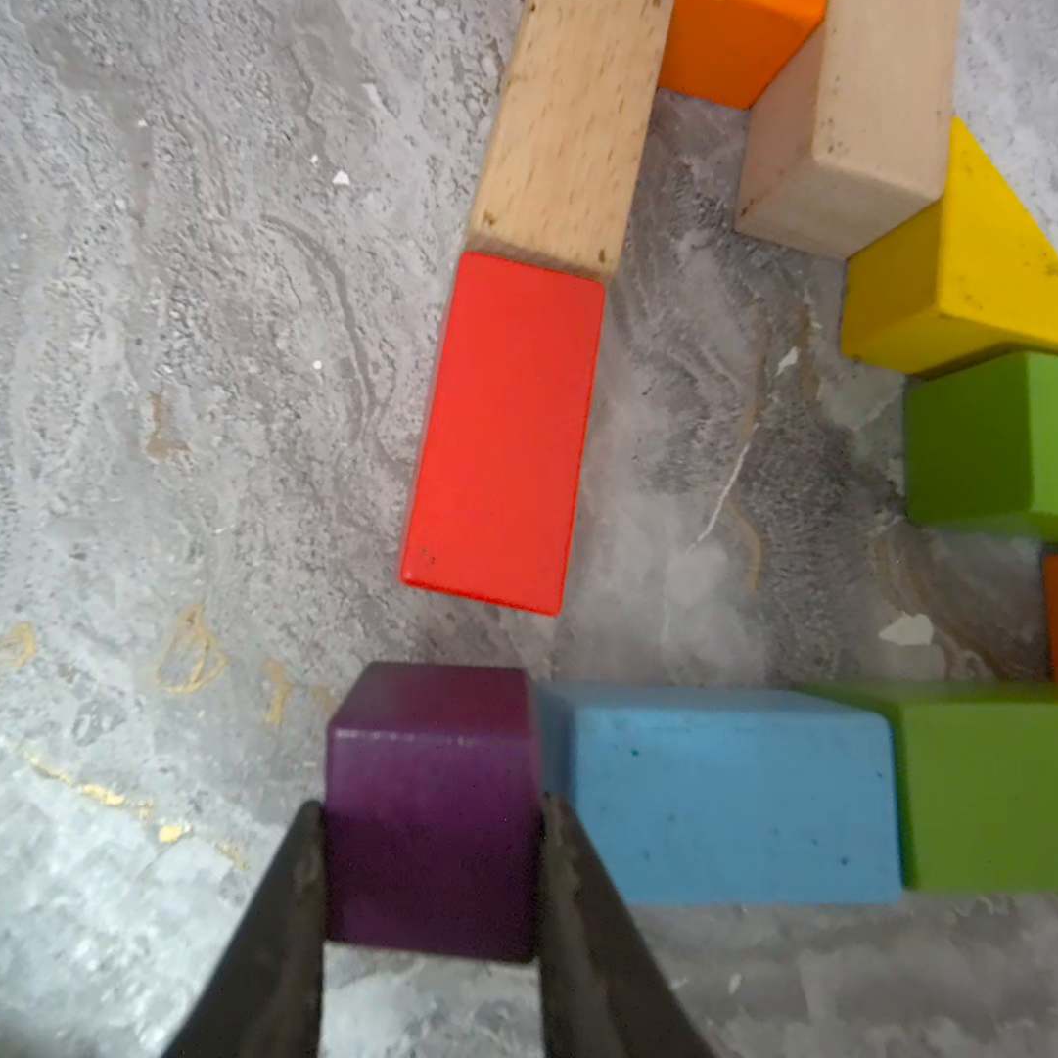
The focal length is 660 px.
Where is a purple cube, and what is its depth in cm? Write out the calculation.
Location: (432, 746)
Opposite edges: (325, 805), (539, 816)
Size in the image = sqrt((539 - 325)^2 + (816 - 805)^2) = 214 px
True size: about 2.8 cm
Depth = focal length * true size / size in the image = 660 * 2.8 / 214 = 8.6 cm
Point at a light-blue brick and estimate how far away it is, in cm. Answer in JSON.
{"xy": [732, 795], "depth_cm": 11.0}
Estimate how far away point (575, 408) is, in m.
0.117
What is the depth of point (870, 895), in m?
0.109
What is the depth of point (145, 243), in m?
0.143
